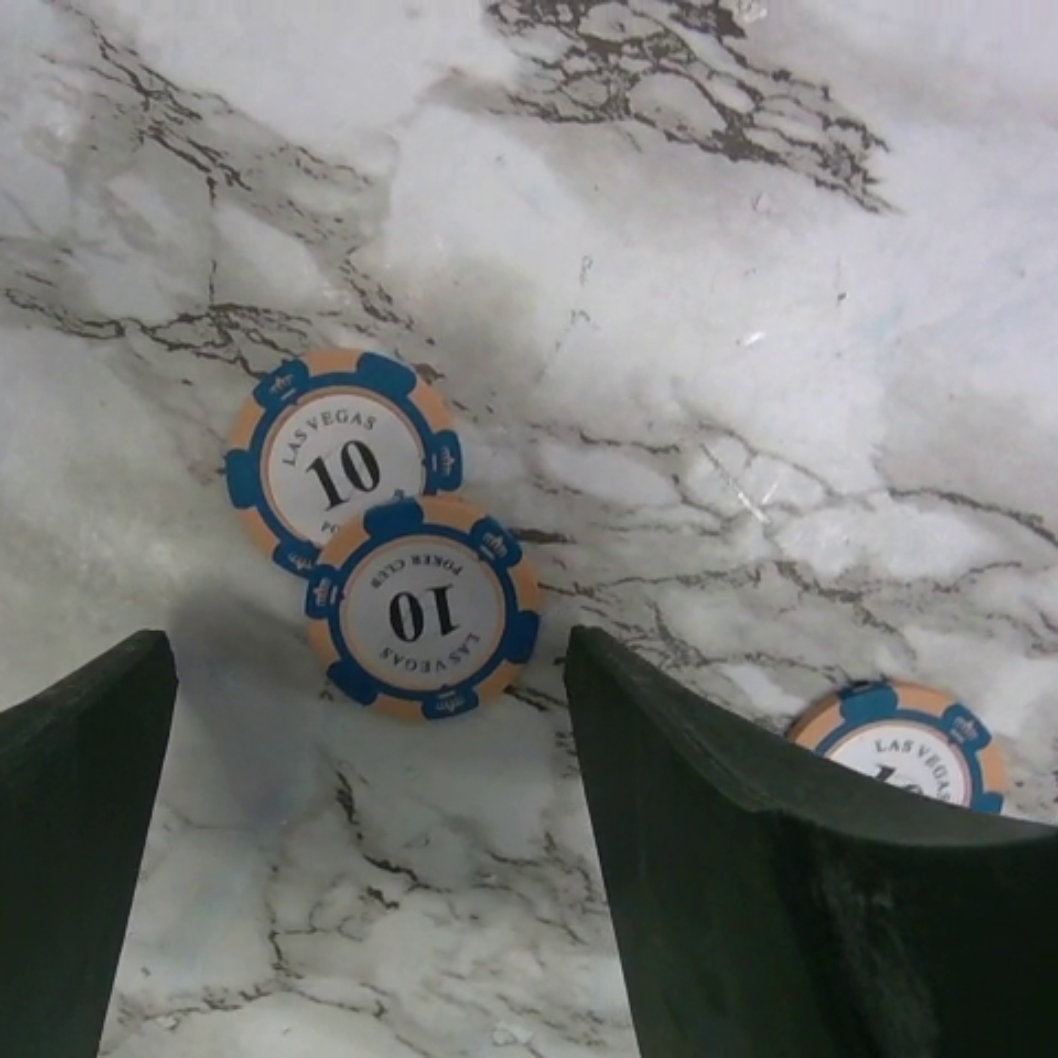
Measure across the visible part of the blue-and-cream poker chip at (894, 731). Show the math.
Physical size ~ 3.6 cm
Endpoints: (815, 705), (1003, 767)
Size in the image = sqrt((1003 - 815)**2 + (767 - 705)**2) = 198 px
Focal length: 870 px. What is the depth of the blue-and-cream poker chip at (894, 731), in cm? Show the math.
Distance from the camera = focal length * physical size / size in the image = 870 * 3.6 / 198 = 15.8 cm
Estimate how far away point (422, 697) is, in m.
0.154
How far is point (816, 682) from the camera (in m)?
0.151
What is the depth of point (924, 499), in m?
0.145
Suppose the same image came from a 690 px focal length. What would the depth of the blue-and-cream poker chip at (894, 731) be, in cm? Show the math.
Distance from the camera = focal length * physical size / size in the image = 690 * 3.6 / 198 = 12.5 cm
